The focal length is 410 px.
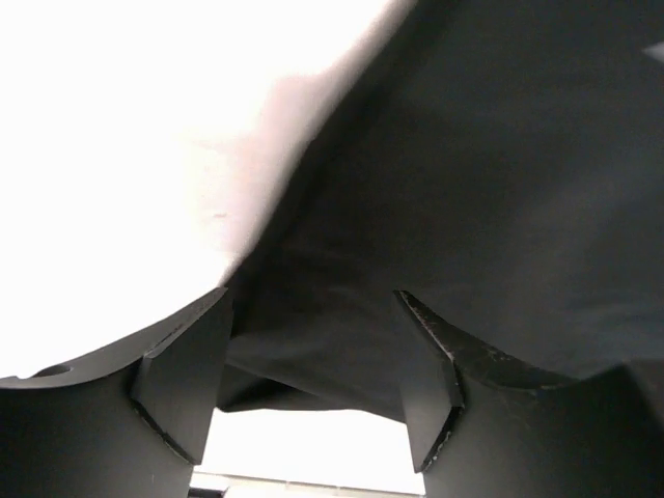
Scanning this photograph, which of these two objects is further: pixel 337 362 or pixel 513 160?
pixel 337 362

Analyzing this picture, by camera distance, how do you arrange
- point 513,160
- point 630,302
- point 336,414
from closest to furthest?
point 513,160
point 630,302
point 336,414

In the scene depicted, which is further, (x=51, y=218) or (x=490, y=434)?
(x=51, y=218)

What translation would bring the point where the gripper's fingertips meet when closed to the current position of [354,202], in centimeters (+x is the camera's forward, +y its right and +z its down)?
(0.3, 1.7, -3.5)

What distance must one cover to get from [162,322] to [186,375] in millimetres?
15

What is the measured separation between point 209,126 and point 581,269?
15.6 centimetres

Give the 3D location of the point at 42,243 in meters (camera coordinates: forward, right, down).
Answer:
(0.167, -0.117, -0.004)

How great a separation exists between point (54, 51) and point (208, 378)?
104mm

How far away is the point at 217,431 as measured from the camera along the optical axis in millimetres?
298

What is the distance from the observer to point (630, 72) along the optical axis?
11.5cm

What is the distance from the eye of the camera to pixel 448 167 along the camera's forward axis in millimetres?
141

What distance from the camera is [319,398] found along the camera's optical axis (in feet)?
0.784

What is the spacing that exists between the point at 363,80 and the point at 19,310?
197 mm

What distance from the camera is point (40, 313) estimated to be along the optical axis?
201 mm

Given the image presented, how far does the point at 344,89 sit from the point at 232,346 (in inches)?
5.31

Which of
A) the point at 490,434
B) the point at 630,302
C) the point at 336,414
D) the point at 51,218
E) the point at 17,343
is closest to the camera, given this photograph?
the point at 490,434

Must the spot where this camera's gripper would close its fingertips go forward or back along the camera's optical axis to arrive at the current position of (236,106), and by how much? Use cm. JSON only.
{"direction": "back", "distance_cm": 2.4}

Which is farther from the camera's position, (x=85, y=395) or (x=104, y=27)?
(x=104, y=27)

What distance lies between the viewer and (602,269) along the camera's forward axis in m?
0.167

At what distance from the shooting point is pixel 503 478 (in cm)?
6.2

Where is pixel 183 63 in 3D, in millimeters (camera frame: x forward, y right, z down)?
(116, -41, -54)

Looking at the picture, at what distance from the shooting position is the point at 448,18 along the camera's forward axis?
107 millimetres

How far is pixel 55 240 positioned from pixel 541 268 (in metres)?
0.201

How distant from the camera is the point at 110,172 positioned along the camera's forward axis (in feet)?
0.468

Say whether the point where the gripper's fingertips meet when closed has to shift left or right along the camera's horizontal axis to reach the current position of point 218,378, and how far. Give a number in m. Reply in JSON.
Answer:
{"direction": "left", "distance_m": 0.030}

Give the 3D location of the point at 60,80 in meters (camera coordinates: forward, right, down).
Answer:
(0.120, -0.078, -0.051)

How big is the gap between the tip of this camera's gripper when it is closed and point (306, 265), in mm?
30
